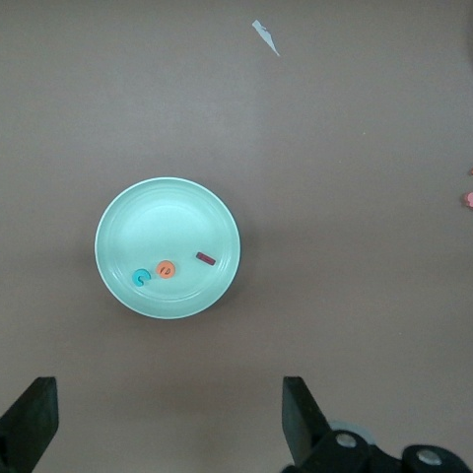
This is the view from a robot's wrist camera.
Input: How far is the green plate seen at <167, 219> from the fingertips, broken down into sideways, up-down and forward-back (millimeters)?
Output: 30 left, 59 up, 381 forward
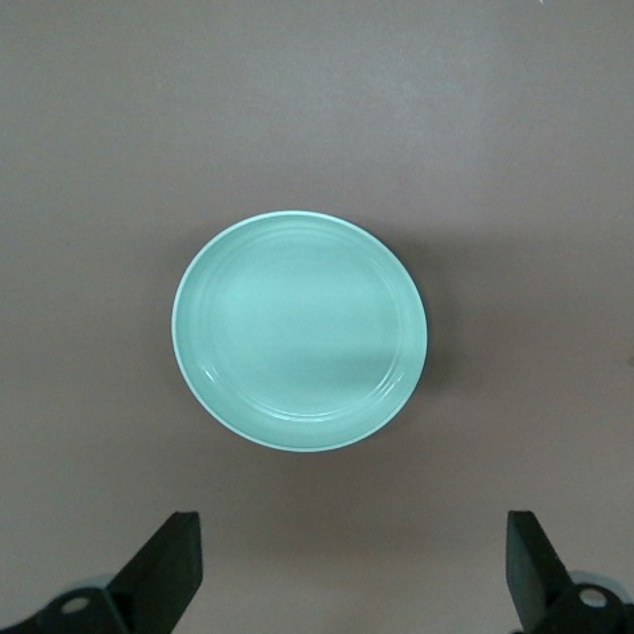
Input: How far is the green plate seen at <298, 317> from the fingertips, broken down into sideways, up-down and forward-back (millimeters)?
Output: 63 left, 47 up, 265 forward
